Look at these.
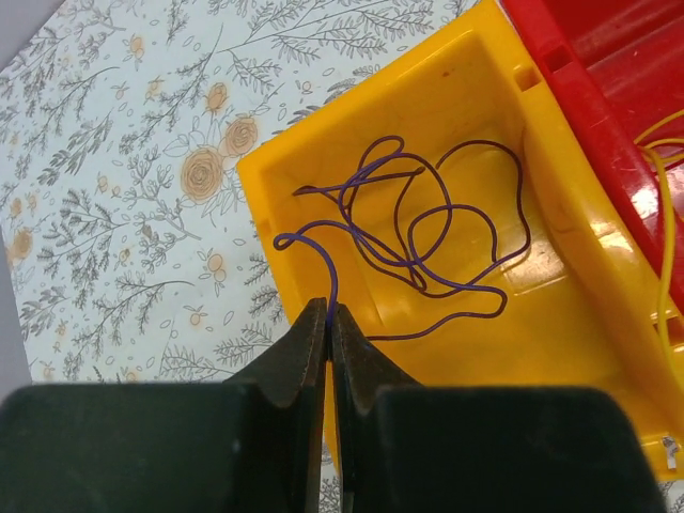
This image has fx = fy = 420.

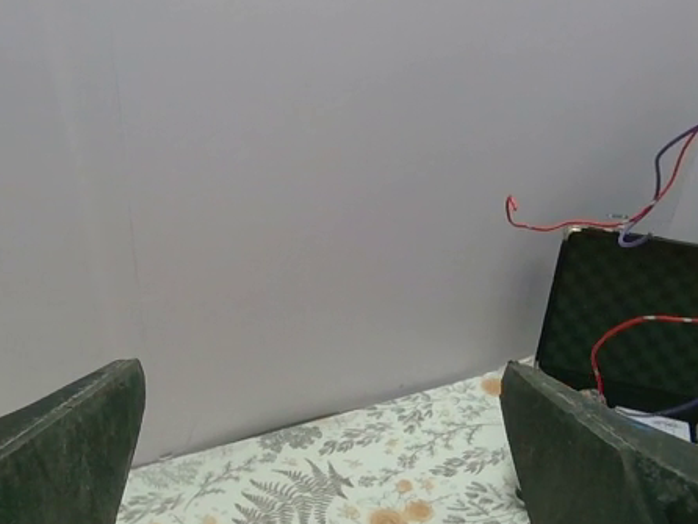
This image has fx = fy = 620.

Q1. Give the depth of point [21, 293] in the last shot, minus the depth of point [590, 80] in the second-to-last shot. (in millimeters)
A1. 430mm

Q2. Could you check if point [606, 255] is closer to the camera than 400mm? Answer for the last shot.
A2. No

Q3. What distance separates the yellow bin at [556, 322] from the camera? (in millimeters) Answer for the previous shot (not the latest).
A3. 194mm

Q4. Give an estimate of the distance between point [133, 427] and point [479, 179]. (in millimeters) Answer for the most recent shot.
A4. 647mm

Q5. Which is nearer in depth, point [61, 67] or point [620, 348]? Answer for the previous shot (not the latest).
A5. Point [620, 348]

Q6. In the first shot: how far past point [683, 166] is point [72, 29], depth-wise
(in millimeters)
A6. 205mm

